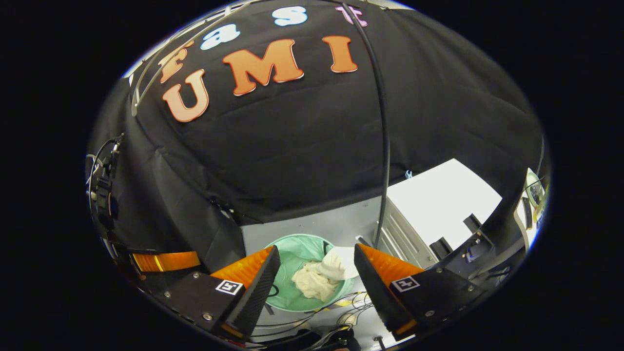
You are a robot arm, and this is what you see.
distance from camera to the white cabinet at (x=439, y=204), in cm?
42.1 centimetres
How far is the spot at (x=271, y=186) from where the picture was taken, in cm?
108.9 centimetres
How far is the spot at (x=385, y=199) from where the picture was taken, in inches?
20.4 inches
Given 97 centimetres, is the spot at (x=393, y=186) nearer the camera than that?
yes
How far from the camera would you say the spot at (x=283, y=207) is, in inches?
49.3 inches
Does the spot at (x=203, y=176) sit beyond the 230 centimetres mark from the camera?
no
